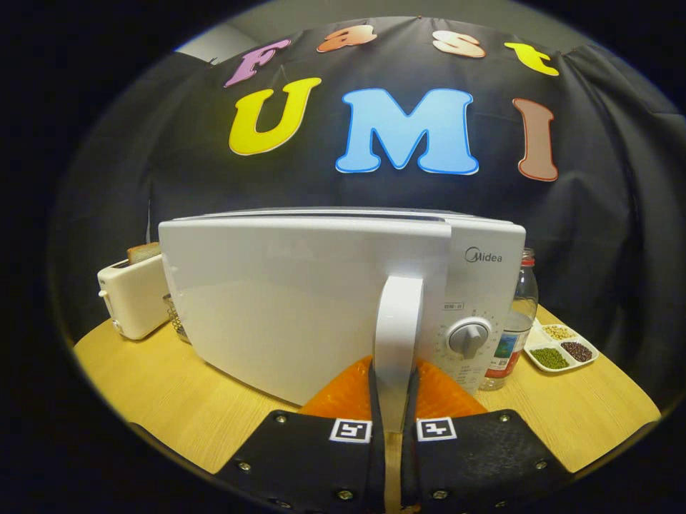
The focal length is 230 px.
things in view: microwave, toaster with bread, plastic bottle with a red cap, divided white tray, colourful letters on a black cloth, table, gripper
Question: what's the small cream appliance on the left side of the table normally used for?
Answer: toasting bread

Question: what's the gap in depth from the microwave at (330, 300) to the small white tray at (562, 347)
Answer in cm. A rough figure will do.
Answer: approx. 10 cm

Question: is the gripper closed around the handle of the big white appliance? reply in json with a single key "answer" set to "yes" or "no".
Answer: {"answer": "yes"}

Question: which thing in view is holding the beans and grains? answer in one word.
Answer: tray

